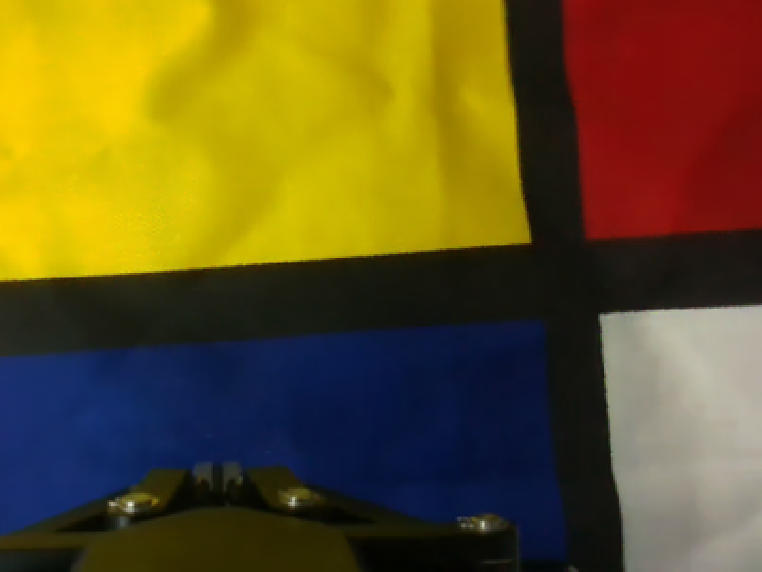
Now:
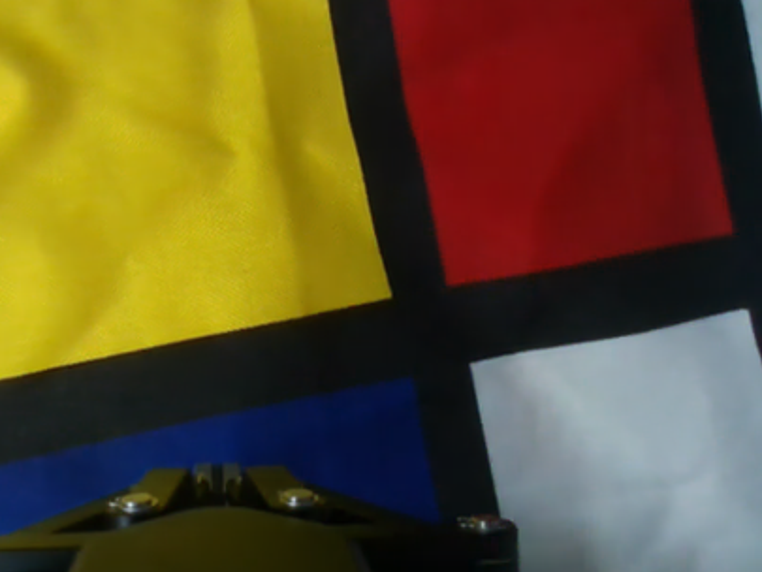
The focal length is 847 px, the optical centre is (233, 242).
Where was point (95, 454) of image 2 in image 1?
[235, 351]
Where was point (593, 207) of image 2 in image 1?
[738, 182]
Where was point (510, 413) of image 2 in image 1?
[633, 367]
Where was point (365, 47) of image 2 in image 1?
[531, 6]
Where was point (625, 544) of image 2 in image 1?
[733, 509]
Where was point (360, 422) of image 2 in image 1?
[485, 357]
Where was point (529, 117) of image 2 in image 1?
[684, 88]
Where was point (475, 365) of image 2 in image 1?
[604, 317]
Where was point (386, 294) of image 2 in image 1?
[526, 239]
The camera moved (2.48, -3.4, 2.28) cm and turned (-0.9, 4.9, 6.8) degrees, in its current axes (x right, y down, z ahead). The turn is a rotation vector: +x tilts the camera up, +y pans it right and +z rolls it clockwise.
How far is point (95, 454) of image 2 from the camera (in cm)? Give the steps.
In image 1: (235, 351)
Lens distortion: small
Without the rotation = (235, 351) rotated by (0.9, -4.9, -6.8) degrees = (175, 341)
Shift in y = 341 − 454 = -113 px
Pixels from centre = 341 − 242 = 99 px
Depth = (focal length × move down − pixels from centre × move ahead) / shift = (847 × (-3.4) − 99 × 2.28) / (-113) = (-2879.8 − 225.72) / (-113) = -3105.52 / (-113) = 27.5 cm
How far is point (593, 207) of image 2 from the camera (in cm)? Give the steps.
In image 1: (738, 182)
Lens distortion: small
Without the rotation = (738, 182) rotated by (0.9, -4.9, -6.8) degrees = (635, 119)
Shift in y = 119 − 207 = -88 px
Pixels from centre = 119 − 242 = -123 px
Depth = (focal length × move down − pixels from centre × move ahead) / shift = (847 × (-3.4) − (-123) × 2.28) / (-88) = (-2879.8 − (-280.44)) / (-88) = -2599.36 / (-88) = 29.5 cm
